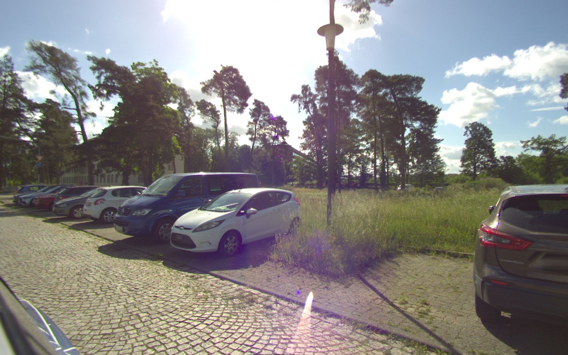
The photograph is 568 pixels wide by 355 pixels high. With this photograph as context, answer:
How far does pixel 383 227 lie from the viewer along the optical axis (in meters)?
7.64

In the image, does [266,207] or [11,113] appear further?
[11,113]

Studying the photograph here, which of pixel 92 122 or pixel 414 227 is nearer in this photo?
pixel 414 227

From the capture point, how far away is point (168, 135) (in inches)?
1226

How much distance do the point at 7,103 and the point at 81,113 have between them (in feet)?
78.7

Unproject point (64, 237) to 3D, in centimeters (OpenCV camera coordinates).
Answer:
(-662, 182, 907)

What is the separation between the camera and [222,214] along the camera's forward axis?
6803 mm

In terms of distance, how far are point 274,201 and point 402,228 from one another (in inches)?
136

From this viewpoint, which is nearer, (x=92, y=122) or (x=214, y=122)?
(x=92, y=122)

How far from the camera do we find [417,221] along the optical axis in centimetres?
790

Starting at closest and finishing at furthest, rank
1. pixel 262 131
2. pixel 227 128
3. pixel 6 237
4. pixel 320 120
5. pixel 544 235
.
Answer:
pixel 544 235 < pixel 6 237 < pixel 227 128 < pixel 320 120 < pixel 262 131

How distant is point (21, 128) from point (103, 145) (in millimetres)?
42999

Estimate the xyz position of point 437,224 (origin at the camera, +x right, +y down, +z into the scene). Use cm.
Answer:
(427, 128, 799)

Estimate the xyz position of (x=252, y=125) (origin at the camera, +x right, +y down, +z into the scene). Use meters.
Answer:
(-6.75, -12.19, 72.63)

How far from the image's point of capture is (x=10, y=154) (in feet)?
189

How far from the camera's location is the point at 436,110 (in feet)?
140

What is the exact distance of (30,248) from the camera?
7303mm

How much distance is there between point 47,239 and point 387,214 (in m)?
9.67

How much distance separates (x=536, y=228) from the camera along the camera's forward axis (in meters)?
2.78

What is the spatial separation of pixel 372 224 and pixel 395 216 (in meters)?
1.74

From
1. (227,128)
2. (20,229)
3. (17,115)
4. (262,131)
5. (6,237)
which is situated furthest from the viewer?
(262,131)

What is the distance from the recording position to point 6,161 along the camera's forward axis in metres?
52.9

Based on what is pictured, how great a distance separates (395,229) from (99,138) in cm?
3155
